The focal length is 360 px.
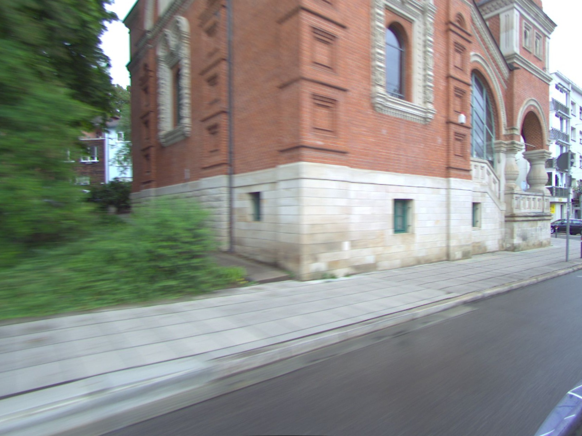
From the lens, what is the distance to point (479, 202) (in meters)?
13.9

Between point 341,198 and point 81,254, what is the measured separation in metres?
5.45

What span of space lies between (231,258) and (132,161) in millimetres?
11860

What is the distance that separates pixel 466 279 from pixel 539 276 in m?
2.41

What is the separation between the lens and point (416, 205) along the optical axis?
10.7 m

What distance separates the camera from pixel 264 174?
9094mm

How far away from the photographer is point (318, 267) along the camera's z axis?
8.12 metres

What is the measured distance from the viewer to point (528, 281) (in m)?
8.65

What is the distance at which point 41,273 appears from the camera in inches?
213

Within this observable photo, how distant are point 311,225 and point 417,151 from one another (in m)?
4.78

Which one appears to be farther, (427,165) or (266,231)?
(427,165)

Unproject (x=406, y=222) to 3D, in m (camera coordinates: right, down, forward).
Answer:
(3.48, 0.14, 10.90)

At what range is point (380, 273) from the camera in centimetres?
906

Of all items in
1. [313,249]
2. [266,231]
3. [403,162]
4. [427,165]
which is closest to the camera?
[313,249]

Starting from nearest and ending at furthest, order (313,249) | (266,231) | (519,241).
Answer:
(313,249) → (266,231) → (519,241)

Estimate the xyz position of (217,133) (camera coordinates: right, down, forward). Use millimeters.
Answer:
(-2221, -2439, 10840)

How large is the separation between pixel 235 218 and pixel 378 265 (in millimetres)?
4170

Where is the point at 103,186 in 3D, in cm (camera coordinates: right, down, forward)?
(-1017, -166, 1956)

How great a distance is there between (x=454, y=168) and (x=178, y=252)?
9495 millimetres

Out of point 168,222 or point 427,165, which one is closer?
point 168,222

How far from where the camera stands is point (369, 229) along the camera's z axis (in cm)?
942

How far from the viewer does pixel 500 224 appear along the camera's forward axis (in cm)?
1483

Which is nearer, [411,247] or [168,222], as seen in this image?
[168,222]
